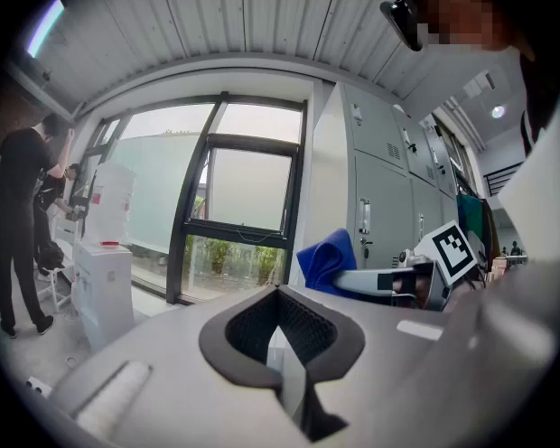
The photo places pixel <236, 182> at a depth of 1249mm.
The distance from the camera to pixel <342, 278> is 164mm.
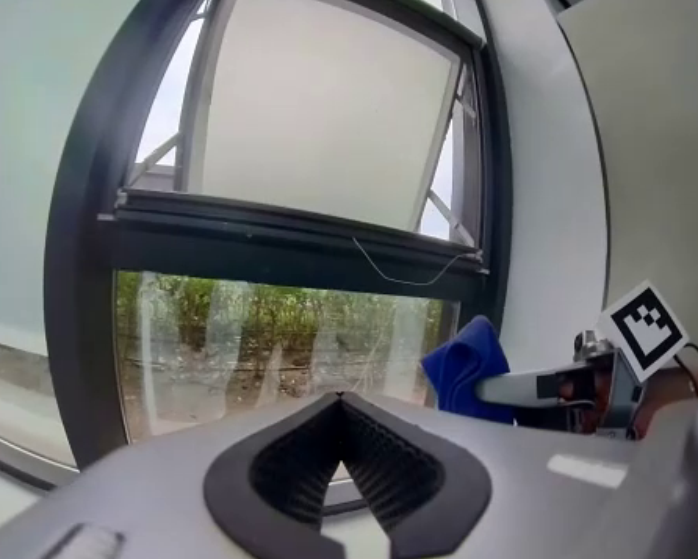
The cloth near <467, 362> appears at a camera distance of 200mm.
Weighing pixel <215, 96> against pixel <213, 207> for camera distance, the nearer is pixel <213, 207>.
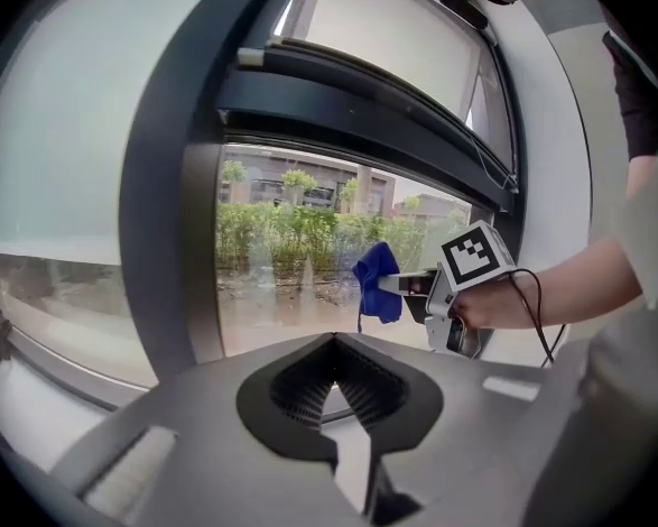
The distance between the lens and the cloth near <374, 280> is 285mm.
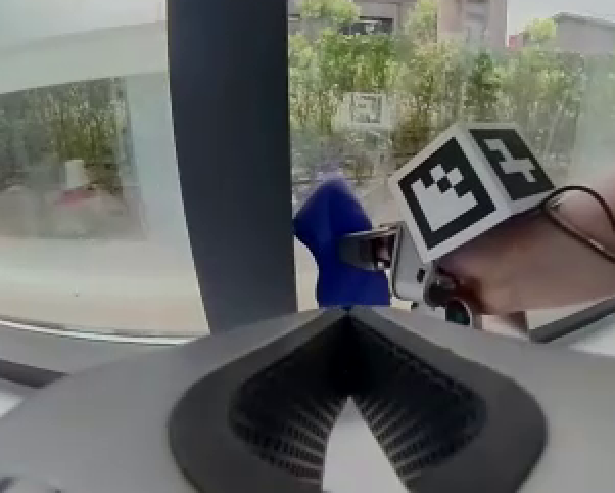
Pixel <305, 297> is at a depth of 442mm.
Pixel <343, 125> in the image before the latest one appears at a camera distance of 185mm.
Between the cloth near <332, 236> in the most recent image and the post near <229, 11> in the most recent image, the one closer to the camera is the post.
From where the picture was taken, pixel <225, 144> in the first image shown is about 1114mm away.
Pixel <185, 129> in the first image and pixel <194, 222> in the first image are 1081mm apart.
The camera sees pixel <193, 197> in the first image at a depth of 1016mm.
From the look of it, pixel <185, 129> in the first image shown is 1121mm from the camera.
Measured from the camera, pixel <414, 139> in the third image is 221mm away.
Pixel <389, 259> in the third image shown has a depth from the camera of 278mm.
